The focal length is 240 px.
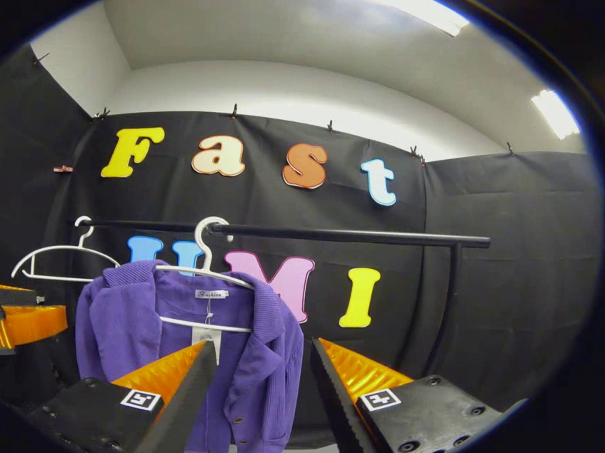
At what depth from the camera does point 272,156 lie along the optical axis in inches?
38.33

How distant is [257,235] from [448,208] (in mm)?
1189

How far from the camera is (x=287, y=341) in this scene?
33.8cm

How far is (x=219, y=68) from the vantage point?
1237 mm

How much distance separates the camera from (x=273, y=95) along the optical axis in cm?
124.3

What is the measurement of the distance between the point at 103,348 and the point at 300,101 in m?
1.575

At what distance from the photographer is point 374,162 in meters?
1.108

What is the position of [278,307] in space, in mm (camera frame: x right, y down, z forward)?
(-35, 142, 332)

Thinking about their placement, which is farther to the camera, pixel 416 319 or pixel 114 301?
pixel 416 319

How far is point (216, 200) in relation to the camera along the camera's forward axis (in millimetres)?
851

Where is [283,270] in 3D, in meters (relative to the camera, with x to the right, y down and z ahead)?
(-0.066, 0.184, 0.818)

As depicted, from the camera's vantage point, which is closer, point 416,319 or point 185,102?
point 416,319

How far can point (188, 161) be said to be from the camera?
2.813 feet

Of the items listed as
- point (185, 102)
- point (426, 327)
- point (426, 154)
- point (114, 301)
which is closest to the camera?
point (114, 301)

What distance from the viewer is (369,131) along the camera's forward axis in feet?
4.245

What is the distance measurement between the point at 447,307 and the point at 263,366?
285mm

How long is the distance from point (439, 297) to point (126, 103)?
2.240m

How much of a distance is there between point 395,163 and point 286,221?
751 millimetres

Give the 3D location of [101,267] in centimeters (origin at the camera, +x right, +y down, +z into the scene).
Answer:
(-79.9, 17.9, 64.1)

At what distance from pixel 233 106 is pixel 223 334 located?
1.319 m

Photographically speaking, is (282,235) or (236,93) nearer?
(282,235)

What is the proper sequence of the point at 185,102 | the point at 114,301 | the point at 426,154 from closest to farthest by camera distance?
the point at 114,301 → the point at 185,102 → the point at 426,154

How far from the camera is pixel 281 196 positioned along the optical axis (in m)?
0.924
